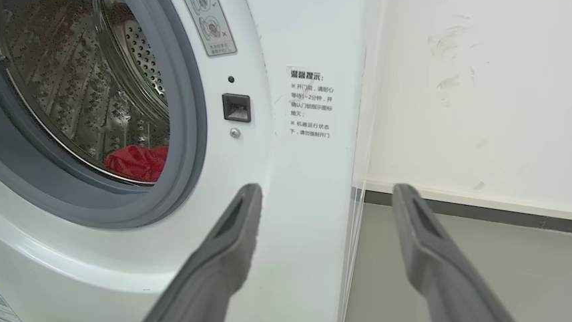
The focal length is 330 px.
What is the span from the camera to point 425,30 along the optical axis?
713 millimetres

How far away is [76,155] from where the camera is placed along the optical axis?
492 millimetres

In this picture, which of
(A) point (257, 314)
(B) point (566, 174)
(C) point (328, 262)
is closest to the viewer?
(C) point (328, 262)

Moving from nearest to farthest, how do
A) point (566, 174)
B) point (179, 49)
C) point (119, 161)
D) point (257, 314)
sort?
point (179, 49) → point (257, 314) → point (119, 161) → point (566, 174)

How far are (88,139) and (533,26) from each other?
90.4 cm

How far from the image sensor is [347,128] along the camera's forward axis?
23.0 centimetres

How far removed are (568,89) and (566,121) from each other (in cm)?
7.6

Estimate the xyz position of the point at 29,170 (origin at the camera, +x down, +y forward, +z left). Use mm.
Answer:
(12, 425, 310)

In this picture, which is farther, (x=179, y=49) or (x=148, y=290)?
(x=148, y=290)

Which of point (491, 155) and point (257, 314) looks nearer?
point (257, 314)

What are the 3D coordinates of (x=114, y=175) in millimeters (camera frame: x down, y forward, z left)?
(21, 493, 242)

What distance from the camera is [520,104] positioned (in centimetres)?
70.8

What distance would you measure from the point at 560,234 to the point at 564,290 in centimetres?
21.0

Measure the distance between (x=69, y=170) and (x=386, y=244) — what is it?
661 mm

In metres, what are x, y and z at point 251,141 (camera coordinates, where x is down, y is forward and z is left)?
(-0.017, 0.281, 0.028)

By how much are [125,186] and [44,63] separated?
31.9cm

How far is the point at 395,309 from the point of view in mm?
635

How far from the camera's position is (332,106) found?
0.23 meters

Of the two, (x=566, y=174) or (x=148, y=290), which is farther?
(x=566, y=174)

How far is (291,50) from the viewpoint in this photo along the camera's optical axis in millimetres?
217

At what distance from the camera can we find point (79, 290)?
17.85 inches

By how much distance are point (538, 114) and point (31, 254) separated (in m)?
0.97

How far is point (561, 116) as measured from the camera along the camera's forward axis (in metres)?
0.69
